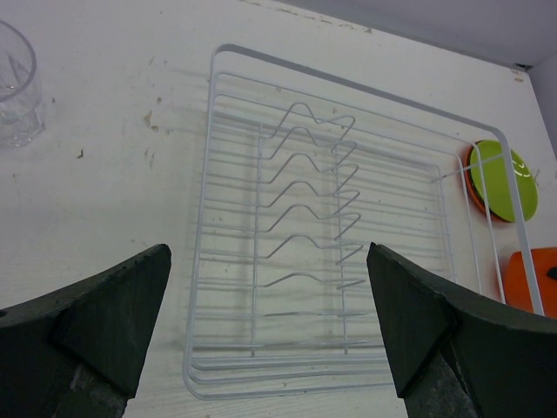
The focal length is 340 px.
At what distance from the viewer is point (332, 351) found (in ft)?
1.30

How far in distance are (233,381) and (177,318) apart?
0.284 ft

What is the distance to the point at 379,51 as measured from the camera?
57.6 centimetres

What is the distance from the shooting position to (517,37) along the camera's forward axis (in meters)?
0.69

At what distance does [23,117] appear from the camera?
300 mm

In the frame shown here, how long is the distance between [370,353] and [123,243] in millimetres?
313

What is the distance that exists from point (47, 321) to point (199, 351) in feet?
0.95

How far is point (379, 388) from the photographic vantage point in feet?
1.34

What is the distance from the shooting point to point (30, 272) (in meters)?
0.30

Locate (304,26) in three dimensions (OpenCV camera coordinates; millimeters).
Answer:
(31, -286, 521)

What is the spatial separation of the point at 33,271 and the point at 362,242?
365 mm

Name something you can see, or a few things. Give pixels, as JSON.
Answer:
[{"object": "clear plastic dish rack", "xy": [213, 174]}]

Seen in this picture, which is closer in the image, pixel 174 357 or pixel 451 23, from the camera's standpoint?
pixel 174 357

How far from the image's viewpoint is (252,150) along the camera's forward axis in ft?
1.40

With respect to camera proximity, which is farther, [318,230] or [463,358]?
[318,230]

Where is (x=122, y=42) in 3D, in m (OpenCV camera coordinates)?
(-0.191, -0.201, 0.397)

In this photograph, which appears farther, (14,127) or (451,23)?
(451,23)

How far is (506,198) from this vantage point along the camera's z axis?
0.58 metres
